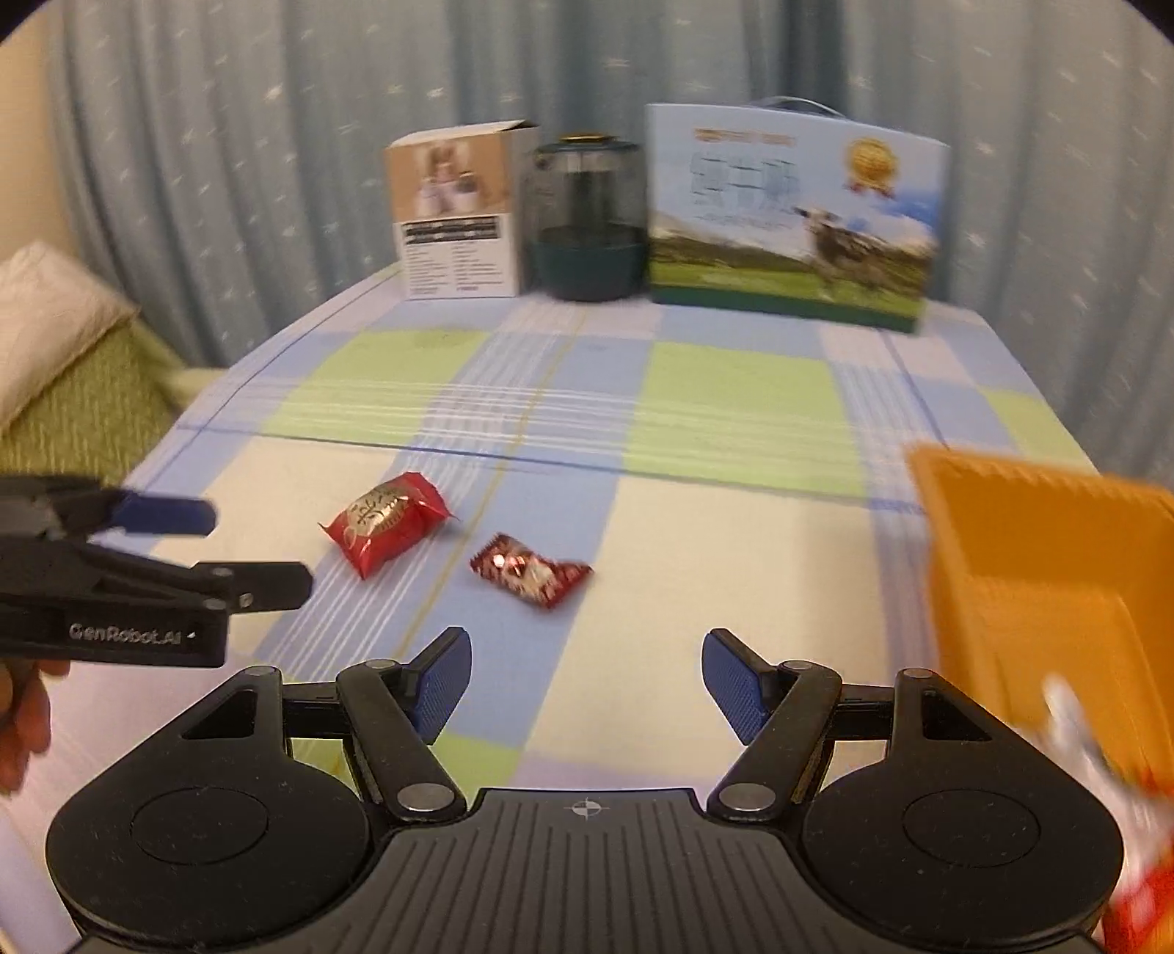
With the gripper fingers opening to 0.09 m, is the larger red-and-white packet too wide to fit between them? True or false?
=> False
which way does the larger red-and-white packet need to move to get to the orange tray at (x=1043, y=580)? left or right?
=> Right
